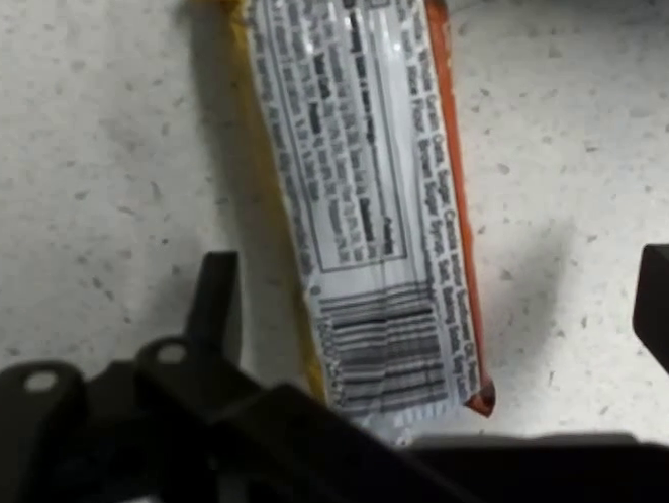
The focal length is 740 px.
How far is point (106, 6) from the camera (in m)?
0.153
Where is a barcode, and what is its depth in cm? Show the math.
Location: (380, 320)
Endpoints: (337, 359), (440, 339)
Apparent span = √((440 − 337)² + (359 − 339)²) = 105 px
Real span ≈ 2.3 cm
Depth = focal length × real span ÷ apparent span = 740 × 2.3 ÷ 105 = 16.2 cm
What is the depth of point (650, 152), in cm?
17.6
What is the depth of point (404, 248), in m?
0.149
